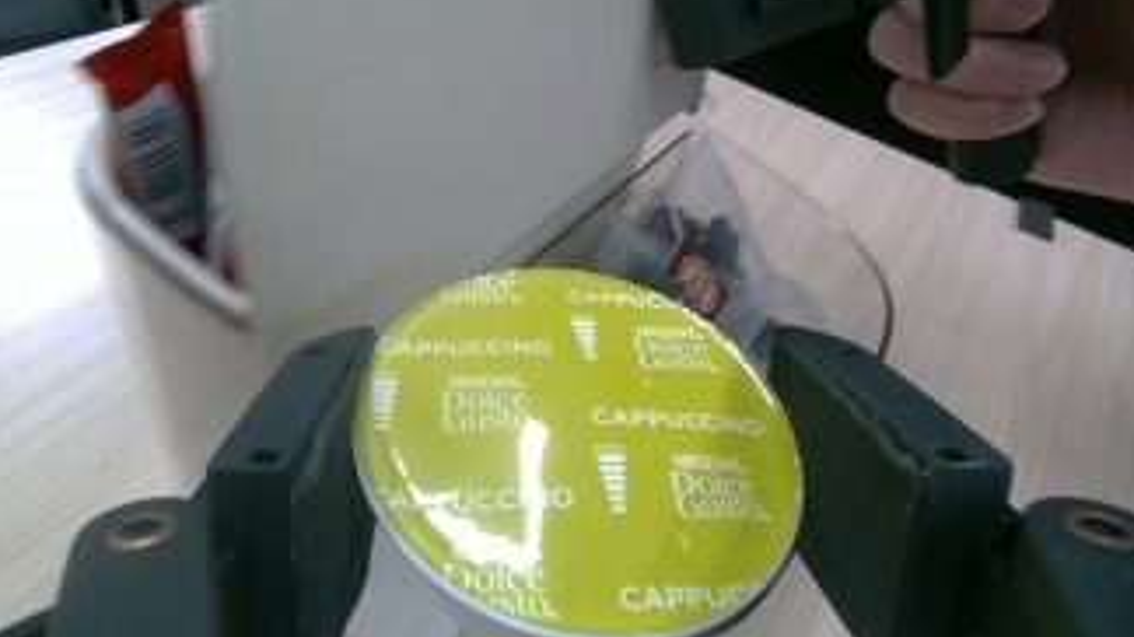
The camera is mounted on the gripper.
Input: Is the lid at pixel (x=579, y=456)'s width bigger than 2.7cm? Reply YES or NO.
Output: YES
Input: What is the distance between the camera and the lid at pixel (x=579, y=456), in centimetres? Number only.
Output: 7.7
